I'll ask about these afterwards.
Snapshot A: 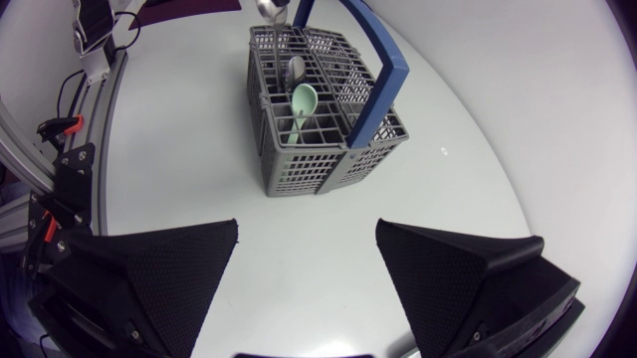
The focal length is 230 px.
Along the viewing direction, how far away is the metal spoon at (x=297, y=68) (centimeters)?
20.2cm
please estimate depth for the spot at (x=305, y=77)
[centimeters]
23.6cm
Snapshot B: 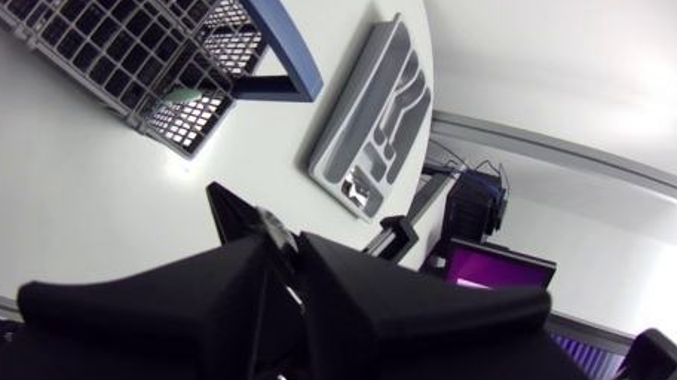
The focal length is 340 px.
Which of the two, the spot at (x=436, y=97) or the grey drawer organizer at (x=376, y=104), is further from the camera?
The spot at (x=436, y=97)
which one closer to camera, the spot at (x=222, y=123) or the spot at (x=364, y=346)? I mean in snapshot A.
The spot at (x=364, y=346)
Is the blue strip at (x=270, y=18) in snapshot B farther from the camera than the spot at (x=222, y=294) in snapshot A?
No
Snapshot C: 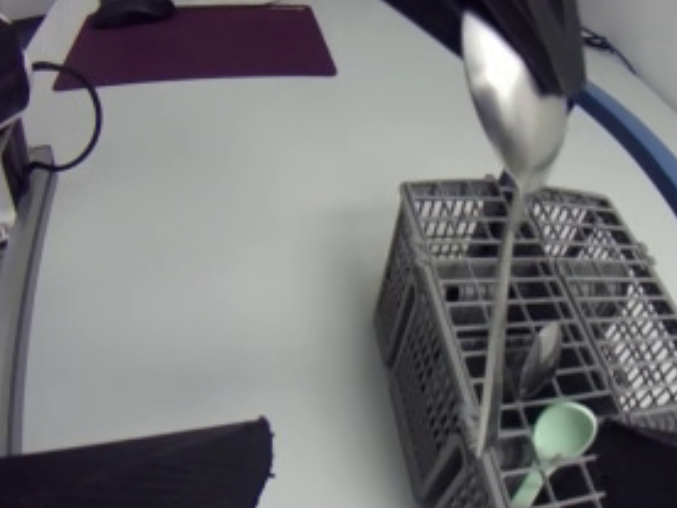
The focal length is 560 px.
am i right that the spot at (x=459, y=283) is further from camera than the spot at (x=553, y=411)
Yes
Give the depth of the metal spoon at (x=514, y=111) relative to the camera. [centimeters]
9.0cm
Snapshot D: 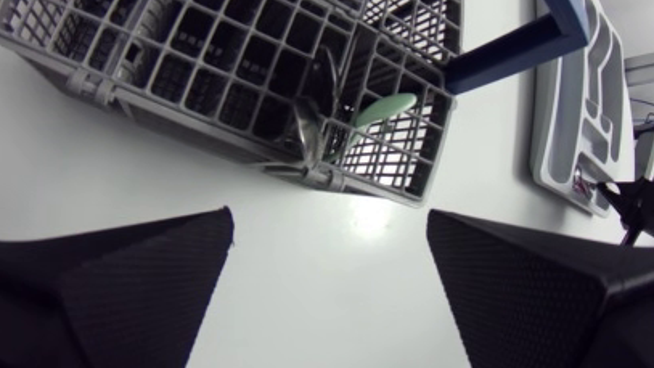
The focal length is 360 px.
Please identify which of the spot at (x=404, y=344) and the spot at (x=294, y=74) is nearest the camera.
The spot at (x=294, y=74)
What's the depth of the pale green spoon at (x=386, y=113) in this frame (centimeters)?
14.8cm
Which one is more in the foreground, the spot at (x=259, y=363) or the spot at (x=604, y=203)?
The spot at (x=259, y=363)
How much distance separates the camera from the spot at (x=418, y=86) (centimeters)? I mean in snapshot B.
74.2cm
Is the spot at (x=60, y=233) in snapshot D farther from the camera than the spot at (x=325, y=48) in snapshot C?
No
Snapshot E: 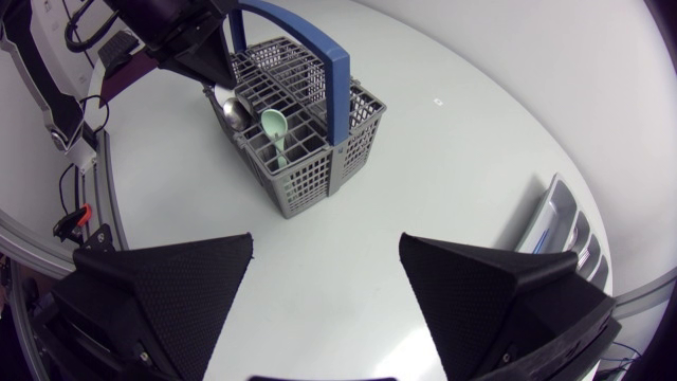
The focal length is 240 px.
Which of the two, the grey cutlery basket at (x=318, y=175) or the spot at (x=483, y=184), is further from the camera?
The spot at (x=483, y=184)
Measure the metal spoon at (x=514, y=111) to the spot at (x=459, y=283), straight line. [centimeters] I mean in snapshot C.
19.1cm
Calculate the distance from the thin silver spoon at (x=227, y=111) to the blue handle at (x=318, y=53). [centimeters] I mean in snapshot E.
12.1cm
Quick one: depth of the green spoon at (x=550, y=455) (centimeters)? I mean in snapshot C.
20.6cm
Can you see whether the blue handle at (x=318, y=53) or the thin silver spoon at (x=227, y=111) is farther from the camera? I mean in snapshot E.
The thin silver spoon
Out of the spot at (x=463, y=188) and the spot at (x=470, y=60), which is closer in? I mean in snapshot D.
The spot at (x=470, y=60)
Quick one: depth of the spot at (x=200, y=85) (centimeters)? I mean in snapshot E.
44.5cm
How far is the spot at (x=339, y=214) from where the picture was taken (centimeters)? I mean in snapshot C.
48.0cm
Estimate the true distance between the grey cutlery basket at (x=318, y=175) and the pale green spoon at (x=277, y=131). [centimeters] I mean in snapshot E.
6.4cm
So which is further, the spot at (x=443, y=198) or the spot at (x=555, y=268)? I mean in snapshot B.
The spot at (x=443, y=198)
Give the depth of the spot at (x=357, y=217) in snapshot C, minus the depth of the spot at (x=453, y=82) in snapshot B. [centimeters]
-69.5cm
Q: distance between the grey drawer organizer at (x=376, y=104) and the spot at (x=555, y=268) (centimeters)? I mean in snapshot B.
96.8cm
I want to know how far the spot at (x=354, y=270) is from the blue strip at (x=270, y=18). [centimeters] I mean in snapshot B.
13.3cm
